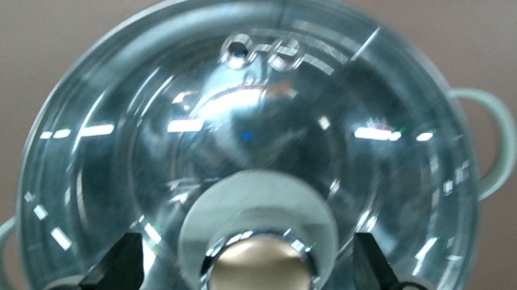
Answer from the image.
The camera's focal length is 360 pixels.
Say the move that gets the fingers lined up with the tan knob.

0.4 cm to the right / 0.3 cm down.

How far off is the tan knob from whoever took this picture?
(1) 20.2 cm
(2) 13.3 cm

2

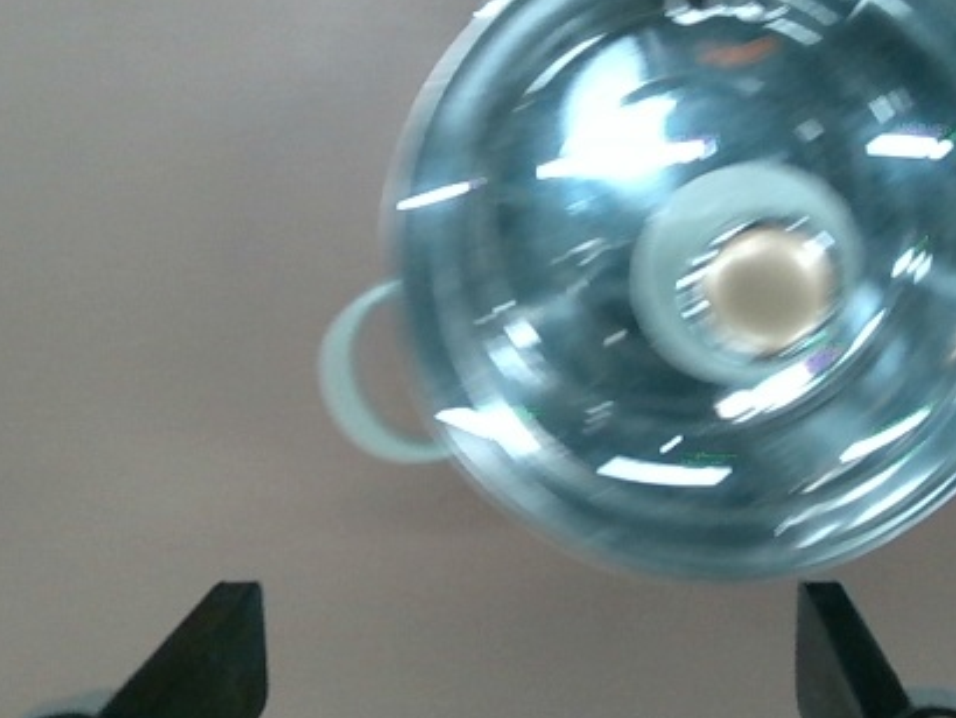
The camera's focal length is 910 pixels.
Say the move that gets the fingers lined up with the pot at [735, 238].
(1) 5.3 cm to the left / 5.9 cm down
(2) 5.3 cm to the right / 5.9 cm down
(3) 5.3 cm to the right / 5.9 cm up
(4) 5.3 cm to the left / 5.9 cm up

3

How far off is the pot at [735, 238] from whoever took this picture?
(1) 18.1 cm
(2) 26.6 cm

2

